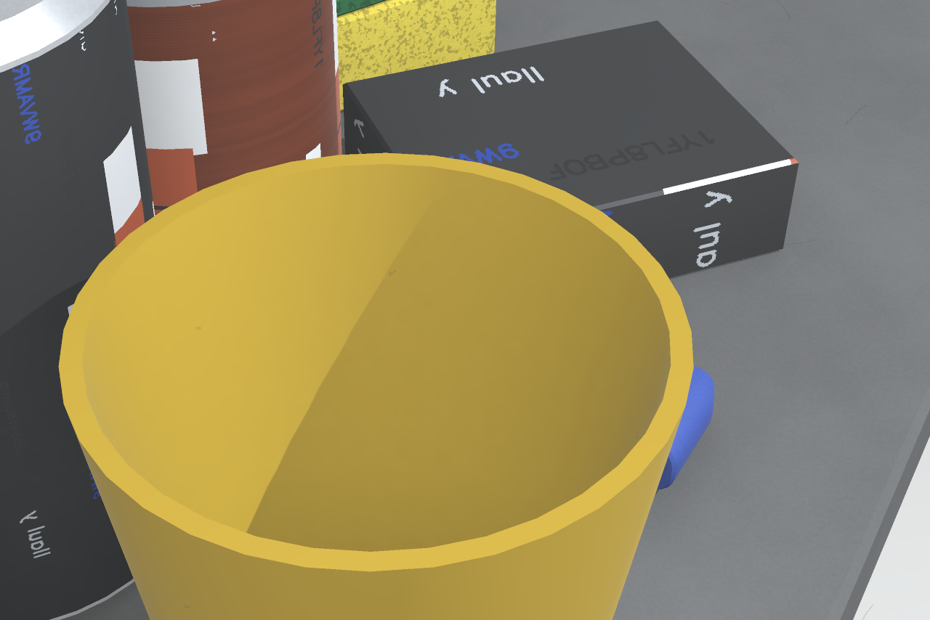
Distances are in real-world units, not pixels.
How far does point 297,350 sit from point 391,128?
12.6 cm

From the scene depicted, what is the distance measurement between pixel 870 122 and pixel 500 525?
0.205m

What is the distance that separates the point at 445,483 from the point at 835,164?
183 mm

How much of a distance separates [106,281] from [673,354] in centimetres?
7.9

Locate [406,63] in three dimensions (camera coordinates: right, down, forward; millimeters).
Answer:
(-16, -67, 430)

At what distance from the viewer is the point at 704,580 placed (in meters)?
0.305

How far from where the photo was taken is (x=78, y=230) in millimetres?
246

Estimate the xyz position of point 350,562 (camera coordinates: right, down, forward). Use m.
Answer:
(-0.013, 0.029, 0.184)

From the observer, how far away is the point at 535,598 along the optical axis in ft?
0.646

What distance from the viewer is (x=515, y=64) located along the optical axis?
39.7cm

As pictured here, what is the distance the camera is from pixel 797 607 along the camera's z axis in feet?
0.986

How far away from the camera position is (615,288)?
23.3cm

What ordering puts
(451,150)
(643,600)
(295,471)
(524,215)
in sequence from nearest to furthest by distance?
(524,215)
(295,471)
(643,600)
(451,150)

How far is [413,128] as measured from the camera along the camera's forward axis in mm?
374

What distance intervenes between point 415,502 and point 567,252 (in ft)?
0.206

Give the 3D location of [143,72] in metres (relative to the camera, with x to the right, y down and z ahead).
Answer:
(-0.063, -0.046, 0.311)

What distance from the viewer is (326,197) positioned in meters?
0.247

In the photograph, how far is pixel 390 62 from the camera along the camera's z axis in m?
0.427

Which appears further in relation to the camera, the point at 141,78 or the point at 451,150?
the point at 451,150

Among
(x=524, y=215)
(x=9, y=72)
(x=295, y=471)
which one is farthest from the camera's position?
(x=295, y=471)

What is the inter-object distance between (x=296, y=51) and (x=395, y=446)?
3.66 inches

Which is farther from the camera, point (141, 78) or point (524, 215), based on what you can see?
point (141, 78)

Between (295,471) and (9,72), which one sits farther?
(295,471)
